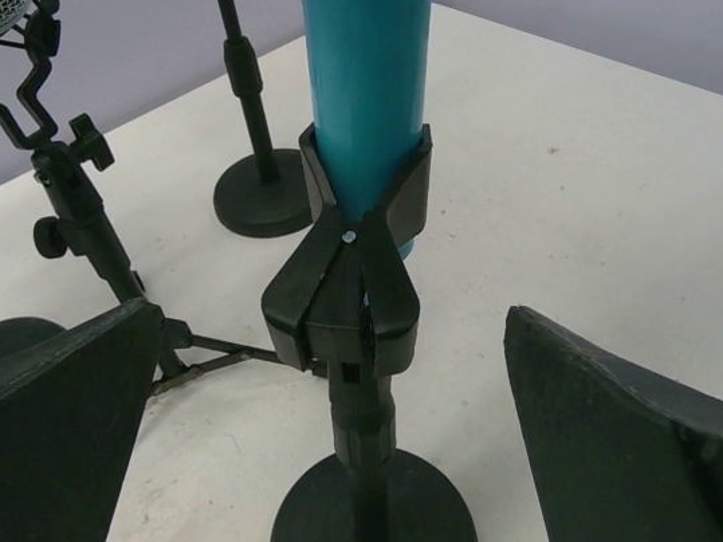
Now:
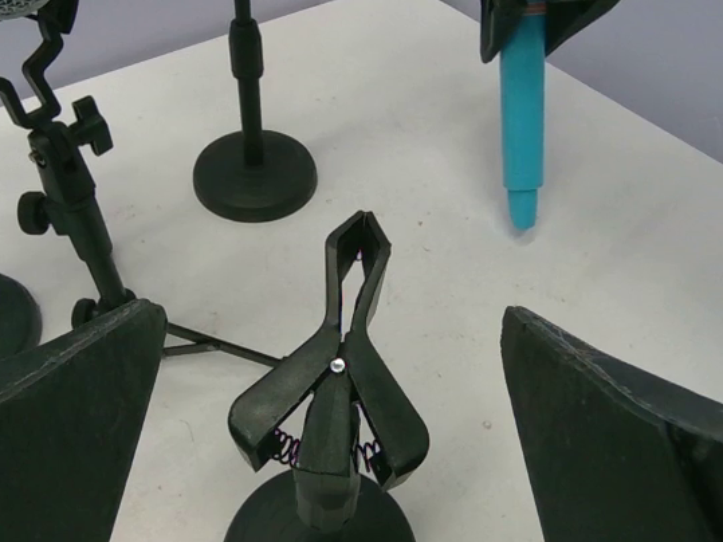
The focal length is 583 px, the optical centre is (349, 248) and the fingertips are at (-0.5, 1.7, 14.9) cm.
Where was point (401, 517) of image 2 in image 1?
[453, 490]
